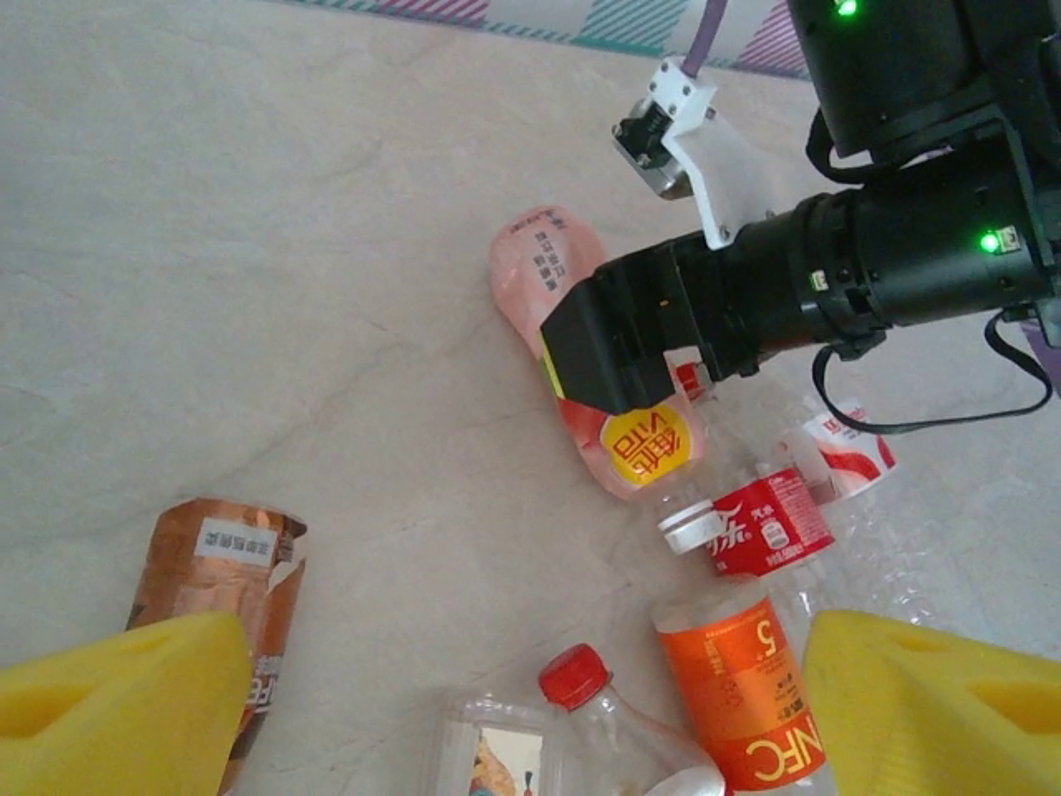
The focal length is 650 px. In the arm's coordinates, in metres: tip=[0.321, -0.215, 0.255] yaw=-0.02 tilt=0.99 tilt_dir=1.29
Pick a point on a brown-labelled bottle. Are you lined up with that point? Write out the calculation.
Brown-labelled bottle: pixel (218, 574)
Where the gripper would land, going straight down: (332, 711)
Error right in the picture ≈ -0.053 m
Error up in the picture ≈ 0.043 m
Picture right, in the arm's axes = (cos(yaw), sin(yaw)) = (cos(-0.02), sin(-0.02)) = (1.000, -0.020)
Picture up, in the arm's axes = (-sin(yaw), cos(yaw)) = (0.020, 1.000)
Move = error right × picture right + error up × picture up = -0.053 × (1.000, -0.020) + 0.043 × (0.020, 1.000) = (-0.052, 0.044) m
New position = tip + move = (0.321, -0.215) + (-0.052, 0.044) = (0.269, -0.171) m
Distance to move = √((-0.052)² + 0.044²) = 0.068 m
Lined up (within 0.02 m)? 0.068 ≥ 0.02, so no
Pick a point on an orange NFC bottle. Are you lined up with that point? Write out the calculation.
Orange NFC bottle: pixel (746, 705)
Where the gripper would land, going straight down: (332, 711)
Error right in the picture ≈ 0.177 m
Error up in the picture ≈ 0.003 m
Picture right, in the arm's axes = (cos(yaw), sin(yaw)) = (cos(-0.02), sin(-0.02)) = (1.000, -0.020)
Picture up, in the arm's axes = (-sin(yaw), cos(yaw)) = (0.020, 1.000)
Move = error right × picture right + error up × picture up = 0.177 × (1.000, -0.020) + 0.003 × (0.020, 1.000) = (0.177, -0.001) m
New position = tip + move = (0.321, -0.215) + (0.177, -0.001) = (0.498, -0.216) m
Distance to move = √(0.177² + (-0.001)²) = 0.177 m
Lined up (within 0.02 m)? 0.177 ≥ 0.02, so no
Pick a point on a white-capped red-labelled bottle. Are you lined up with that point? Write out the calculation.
White-capped red-labelled bottle: pixel (756, 523)
Where the gripper would land, going straight down: (332, 711)
Error right in the picture ≈ 0.201 m
Error up in the picture ≈ 0.090 m
Picture right, in the arm's axes = (cos(yaw), sin(yaw)) = (cos(-0.02), sin(-0.02)) = (1.000, -0.020)
Picture up, in the arm's axes = (-sin(yaw), cos(yaw)) = (0.020, 1.000)
Move = error right × picture right + error up × picture up = 0.201 × (1.000, -0.020) + 0.090 × (0.020, 1.000) = (0.203, 0.086) m
New position = tip + move = (0.321, -0.215) + (0.203, 0.086) = (0.524, -0.129) m
Distance to move = √(0.203² + 0.086²) = 0.220 m
Lined up (within 0.02 m)? 0.220 ≥ 0.02, so no
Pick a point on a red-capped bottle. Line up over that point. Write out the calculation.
Red-capped bottle: pixel (581, 675)
Where the gripper would land, going straight down: (332, 711)
Error right in the picture ≈ 0.102 m
Error up in the picture ≈ 0.014 m
Picture right, in the arm's axes = (cos(yaw), sin(yaw)) = (cos(-0.02), sin(-0.02)) = (1.000, -0.020)
Picture up, in the arm's axes = (-sin(yaw), cos(yaw)) = (0.020, 1.000)
Move = error right × picture right + error up × picture up = 0.102 × (1.000, -0.020) + 0.014 × (0.020, 1.000) = (0.102, 0.012) m
New position = tip + move = (0.321, -0.215) + (0.102, 0.012) = (0.423, -0.203) m
Distance to move = √(0.102² + 0.012²) = 0.103 m
Lined up to begin with (within 0.02 m)? 0.103 ≥ 0.02, so no
